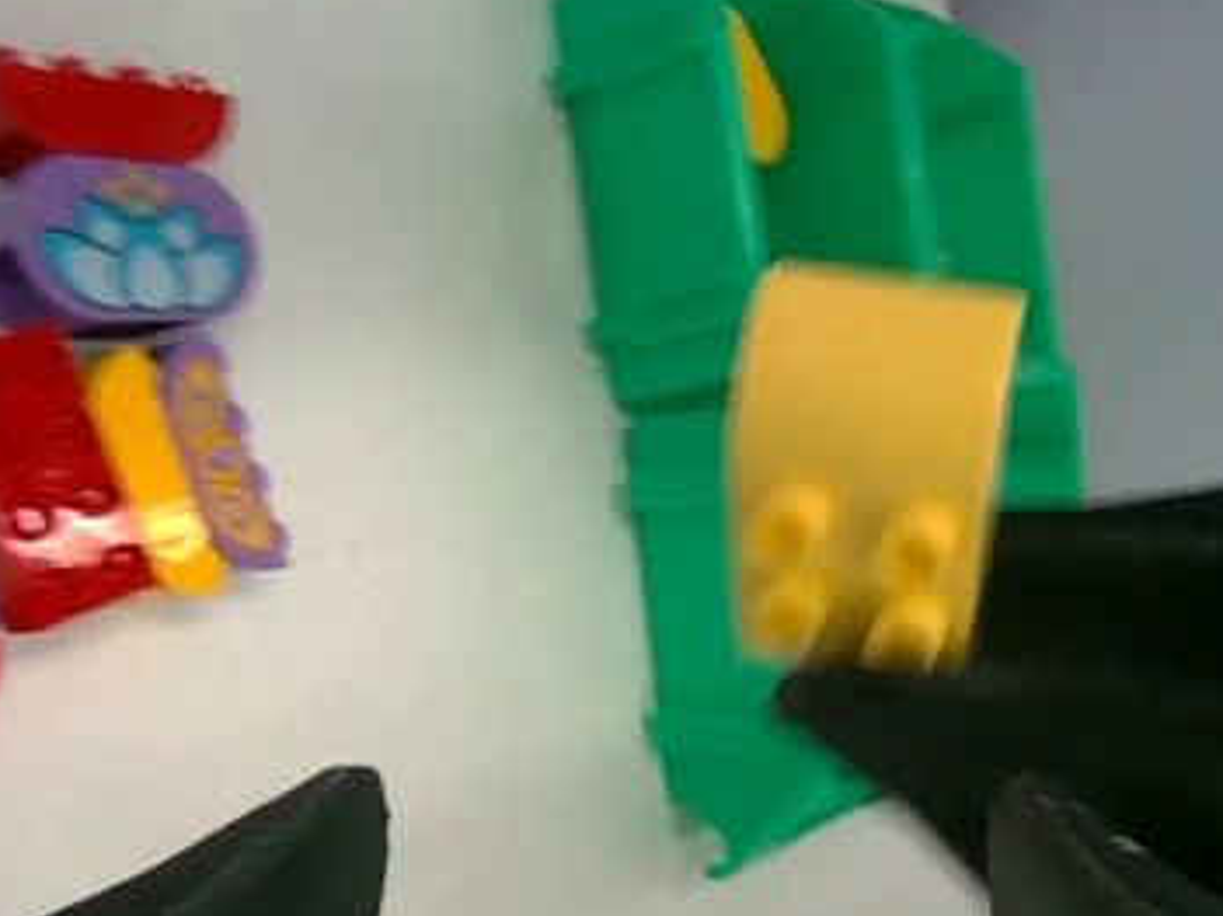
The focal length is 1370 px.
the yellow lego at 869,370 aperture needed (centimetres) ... 3.2
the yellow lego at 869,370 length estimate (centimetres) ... 4.9
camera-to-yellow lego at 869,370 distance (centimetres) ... 15.9
